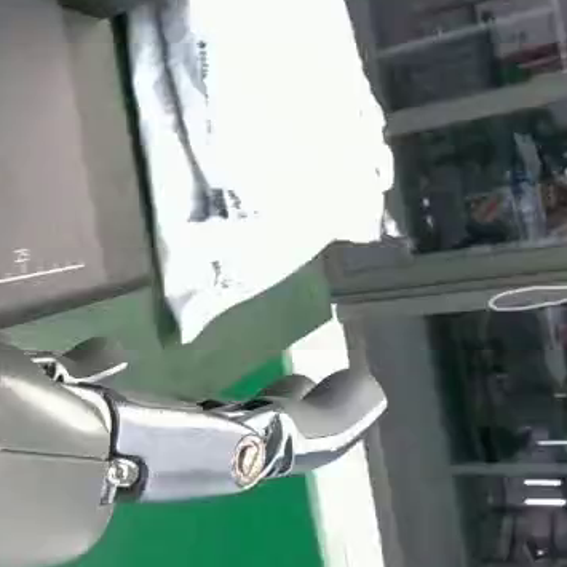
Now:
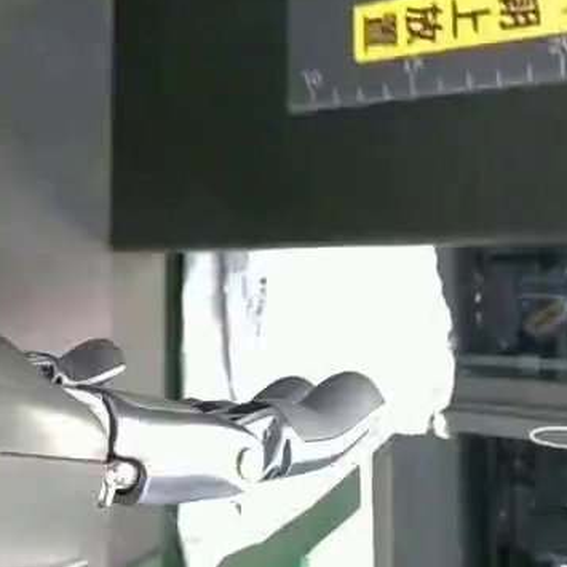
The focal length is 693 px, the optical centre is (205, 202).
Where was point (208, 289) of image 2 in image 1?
[155, 68]
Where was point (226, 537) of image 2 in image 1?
[207, 292]
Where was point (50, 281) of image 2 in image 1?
[11, 19]
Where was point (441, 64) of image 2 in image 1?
out of view
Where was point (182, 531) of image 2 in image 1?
[167, 285]
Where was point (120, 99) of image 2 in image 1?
out of view
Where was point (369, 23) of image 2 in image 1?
out of view
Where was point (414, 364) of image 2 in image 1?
[353, 144]
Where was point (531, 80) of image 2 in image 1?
out of view
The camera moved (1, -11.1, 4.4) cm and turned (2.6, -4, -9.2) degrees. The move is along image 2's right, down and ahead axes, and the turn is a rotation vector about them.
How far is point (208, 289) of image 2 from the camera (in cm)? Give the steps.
Same point in image 1: (155, 68)
Lens distortion: small
Without the rotation = (155, 68) rotated by (-2.6, 4, 9.2) degrees = (223, 98)
Parallax in y = 98 - 289 = -191 px
Pixels from centre = 98 - 202 = -104 px
Depth = (focal length * move down - pixels from centre * move ahead) / parallax = (693 * (-11.1) - (-104) * 4.4) / (-191) = (-7692.3 - (-457.6)) / (-191) = -7234.7 / (-191) = 37.9 cm
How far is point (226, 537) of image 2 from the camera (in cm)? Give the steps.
Same point in image 1: (207, 292)
Lens distortion: small
Without the rotation = (207, 292) rotated by (-2.6, 4, 9.2) degrees = (238, 327)
Parallax in y = 327 - 537 = -210 px
Pixels from centre = 327 - 202 = 125 px
Depth = (focal length * move down - pixels from centre * move ahead) / parallax = (693 * (-11.1) - 125 * 4.4) / (-210) = (-7692.3 - 550) / (-210) = -8242.3 / (-210) = 39.2 cm
